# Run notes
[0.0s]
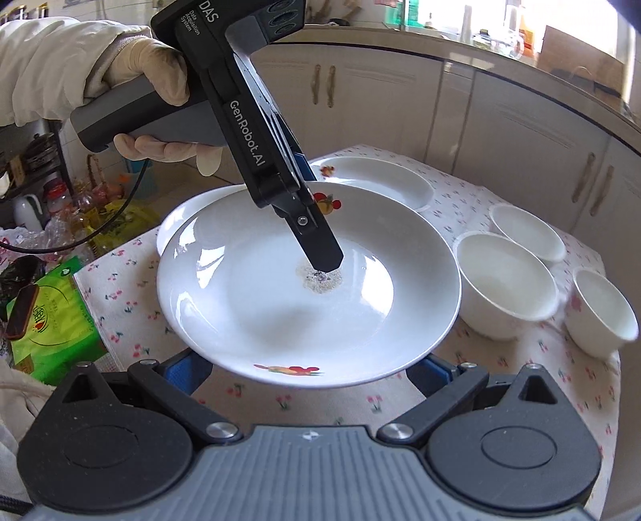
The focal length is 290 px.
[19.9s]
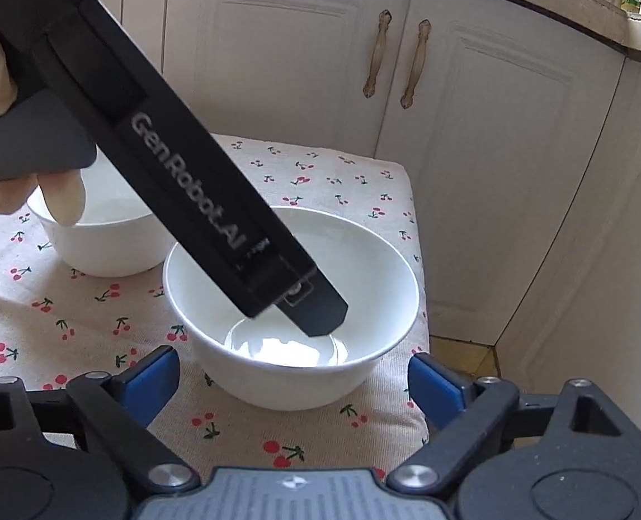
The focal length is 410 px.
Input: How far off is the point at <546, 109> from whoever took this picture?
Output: Roughly 0.561 m from the viewpoint.
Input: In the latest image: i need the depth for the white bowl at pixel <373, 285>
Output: Estimated at 0.193 m.
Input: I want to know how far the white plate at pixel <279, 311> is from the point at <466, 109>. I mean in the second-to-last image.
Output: About 0.735 m.
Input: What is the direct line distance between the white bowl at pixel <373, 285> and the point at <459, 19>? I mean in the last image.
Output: Just about 0.509 m.
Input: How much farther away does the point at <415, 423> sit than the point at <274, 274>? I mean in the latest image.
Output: Close to 0.092 m.
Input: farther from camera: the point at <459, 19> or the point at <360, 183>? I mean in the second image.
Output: Looks like the point at <459, 19>.
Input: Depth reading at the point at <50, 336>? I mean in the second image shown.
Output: About 0.178 m from the camera.
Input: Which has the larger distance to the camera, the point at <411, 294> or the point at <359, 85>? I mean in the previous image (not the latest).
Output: I'd go with the point at <359, 85>.
